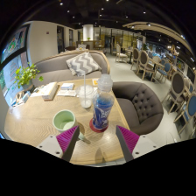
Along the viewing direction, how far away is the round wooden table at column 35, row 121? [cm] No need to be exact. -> 32 centimeters
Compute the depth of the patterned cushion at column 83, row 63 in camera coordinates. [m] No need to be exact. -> 1.16 meters
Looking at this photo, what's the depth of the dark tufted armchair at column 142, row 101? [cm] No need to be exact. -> 70 centimeters
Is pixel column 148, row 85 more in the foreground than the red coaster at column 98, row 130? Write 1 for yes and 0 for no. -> 0
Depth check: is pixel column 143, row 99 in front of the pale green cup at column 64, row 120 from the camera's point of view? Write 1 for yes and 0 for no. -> 0
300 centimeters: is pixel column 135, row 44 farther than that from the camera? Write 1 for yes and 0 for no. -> 1
